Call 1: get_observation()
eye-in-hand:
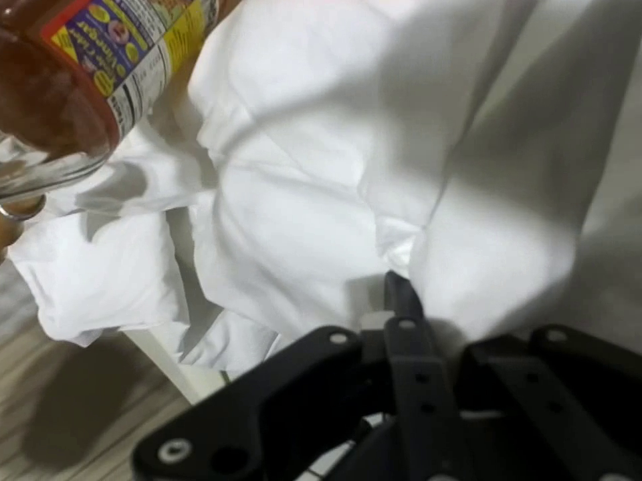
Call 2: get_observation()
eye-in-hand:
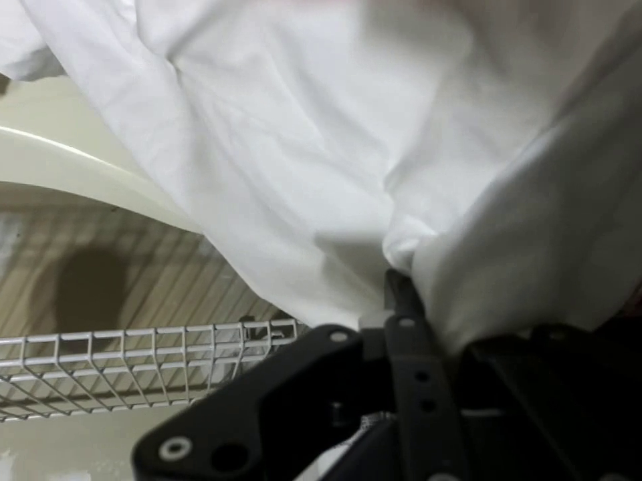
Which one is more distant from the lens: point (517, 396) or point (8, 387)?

point (8, 387)

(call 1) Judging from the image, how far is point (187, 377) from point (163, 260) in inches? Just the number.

4.8

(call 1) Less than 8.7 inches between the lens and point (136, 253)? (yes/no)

no

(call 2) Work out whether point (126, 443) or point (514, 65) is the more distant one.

point (126, 443)

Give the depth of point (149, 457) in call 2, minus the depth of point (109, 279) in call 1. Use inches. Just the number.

-12.4

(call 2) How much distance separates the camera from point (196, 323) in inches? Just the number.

29.9

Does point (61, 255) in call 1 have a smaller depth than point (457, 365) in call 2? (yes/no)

no

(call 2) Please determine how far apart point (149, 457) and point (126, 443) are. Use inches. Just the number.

26.1

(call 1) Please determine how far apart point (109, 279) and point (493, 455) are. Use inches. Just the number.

14.6

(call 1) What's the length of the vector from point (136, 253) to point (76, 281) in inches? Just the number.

2.6

